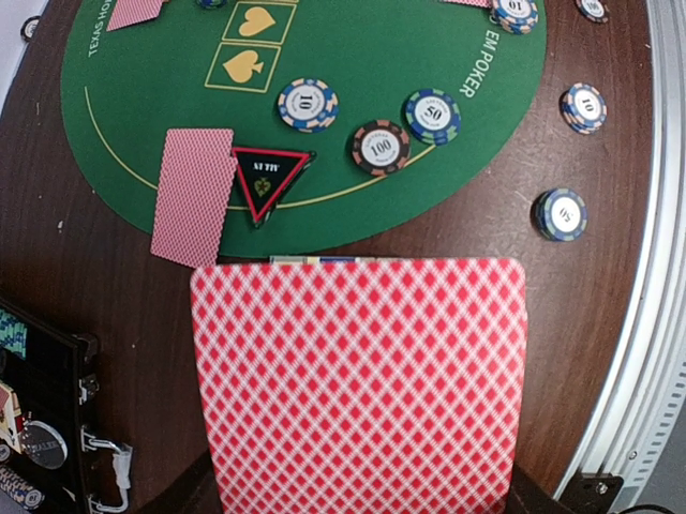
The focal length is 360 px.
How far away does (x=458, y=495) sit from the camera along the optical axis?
6.2cm

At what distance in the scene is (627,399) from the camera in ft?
0.834

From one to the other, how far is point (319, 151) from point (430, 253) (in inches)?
4.29

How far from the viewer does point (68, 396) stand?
0.245 meters

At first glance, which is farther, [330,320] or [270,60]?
[270,60]

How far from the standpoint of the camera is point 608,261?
0.820ft

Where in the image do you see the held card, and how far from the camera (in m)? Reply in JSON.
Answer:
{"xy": [359, 375], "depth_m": 0.063}

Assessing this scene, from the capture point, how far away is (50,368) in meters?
0.251

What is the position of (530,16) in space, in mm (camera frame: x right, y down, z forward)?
(148, -209, 225)

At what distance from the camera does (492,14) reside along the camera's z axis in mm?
235

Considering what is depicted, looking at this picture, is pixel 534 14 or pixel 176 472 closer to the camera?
pixel 534 14

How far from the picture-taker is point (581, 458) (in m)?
0.260

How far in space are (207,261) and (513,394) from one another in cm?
24.4

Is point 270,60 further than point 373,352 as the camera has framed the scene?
Yes

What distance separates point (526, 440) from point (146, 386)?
1.104 ft

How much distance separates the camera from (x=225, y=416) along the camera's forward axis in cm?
6.5

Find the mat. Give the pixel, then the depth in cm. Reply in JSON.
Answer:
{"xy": [381, 146], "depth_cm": 24.1}

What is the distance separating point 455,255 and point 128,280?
0.268m

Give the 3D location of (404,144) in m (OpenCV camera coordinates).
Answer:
(0.037, -0.086, 0.240)
